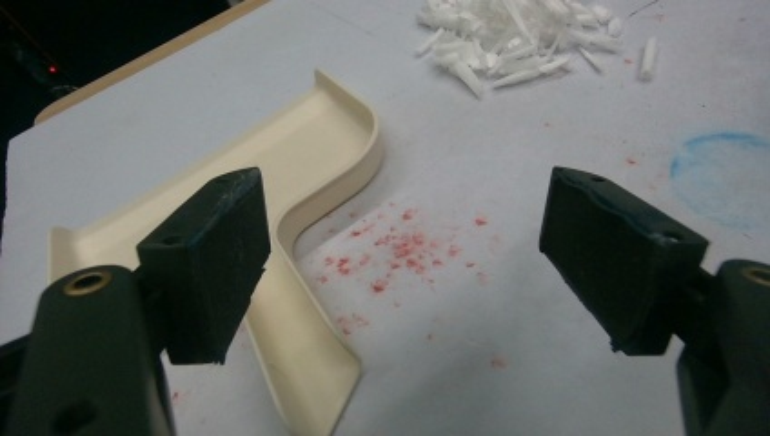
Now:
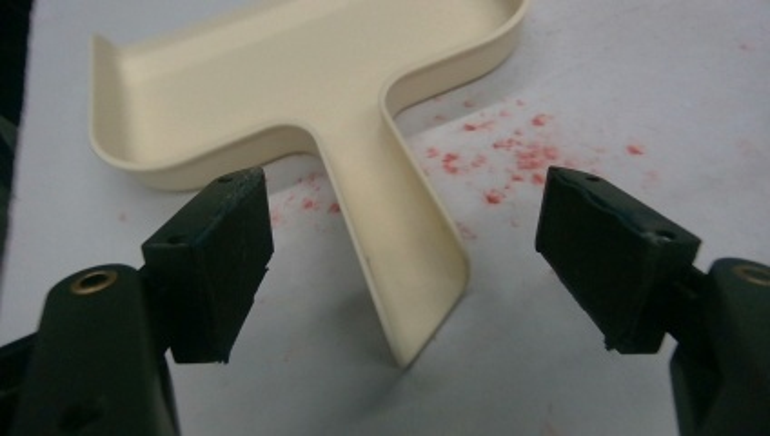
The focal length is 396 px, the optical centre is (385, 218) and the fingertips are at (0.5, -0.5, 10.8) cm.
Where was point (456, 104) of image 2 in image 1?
[344, 216]
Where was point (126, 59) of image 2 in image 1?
[79, 239]
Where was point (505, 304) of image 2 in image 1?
[396, 372]
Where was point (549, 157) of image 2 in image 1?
[417, 243]
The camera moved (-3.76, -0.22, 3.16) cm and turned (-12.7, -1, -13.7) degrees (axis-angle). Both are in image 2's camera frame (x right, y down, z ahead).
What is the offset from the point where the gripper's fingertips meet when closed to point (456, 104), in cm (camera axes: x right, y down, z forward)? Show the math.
Match in image 1: (344, 216)
Lens distortion: small
Without the rotation = (344, 216) rotated by (12.7, 1, 13.7) degrees = (362, 118)
Shift in x = 362 - 456 = -94 px
Pixels from centre = 362 - 385 = -23 px
Depth = (focal length × move right - pixels from centre × move ahead) / shift = (396 × (-3.76) - (-23) × 3.16) / (-94) = (-1488.96 - (-72.68)) / (-94) = -1416.28 / (-94) = 15.1 cm
Right of the camera = (x - centre x) × depth / focal length = (456 - 385) × 15.1 / 396 = 2.7 cm
Down from the camera = (y - centre y) × depth / focal length = (104 - 218) × 15.1 / 396 = -4.3 cm
Offset = (right, down, depth) - fingertips = (2.7, -4.3, 15.1) - (0.5, -0.5, 10.8) = (2.2, -3.8, 4.3) cm
Between the fingers? no
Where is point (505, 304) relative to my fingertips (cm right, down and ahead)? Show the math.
Match in image 1: (396, 372)
Lens distortion: small
Without the rotation = (396, 372) rotated by (12.7, 1, 13.7) degrees = (377, 277)
Shift in x = 377 - 505 = -128 px
Pixels from centre = 377 - 385 = -8 px
Depth = (focal length × move right - pixels from centre × move ahead) / shift = (396 × (-3.76) - (-8) × 3.16) / (-128) = (-1488.96 - (-25.28)) / (-128) = -1463.68 / (-128) = 11.4 cm
Right of the camera = (x - centre x) × depth / focal length = (505 - 385) × 11.4 / 396 = 3.5 cm
Down from the camera = (y - centre y) × depth / focal length = (304 - 218) × 11.4 / 396 = 2.5 cm
Offset = (right, down, depth) - fingertips = (3.5, 2.5, 11.4) - (0.5, -0.5, 10.8) = (3.0, 3.0, 0.6) cm
Between the fingers? no
